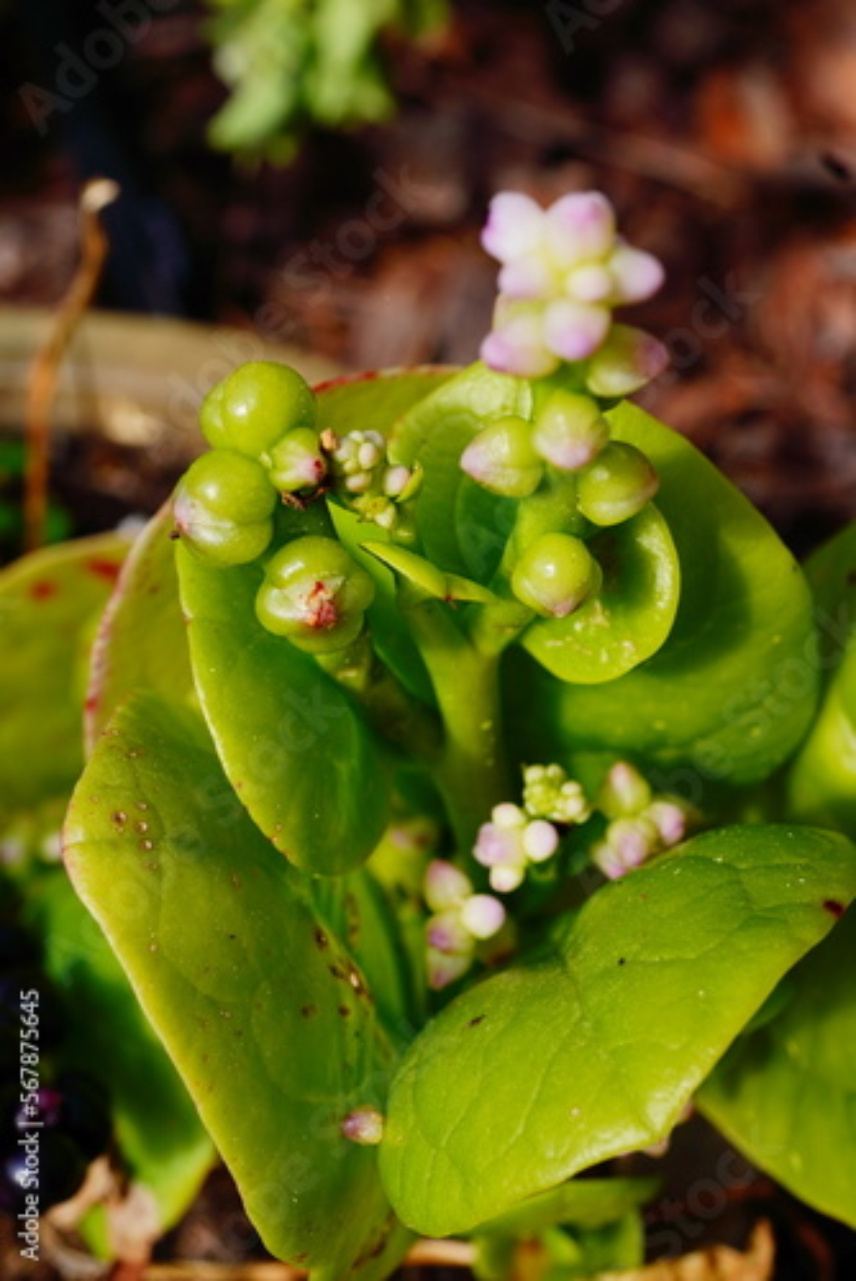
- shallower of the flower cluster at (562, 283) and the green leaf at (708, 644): the flower cluster
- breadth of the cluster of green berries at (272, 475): 14 mm
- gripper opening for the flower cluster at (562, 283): 10 mm
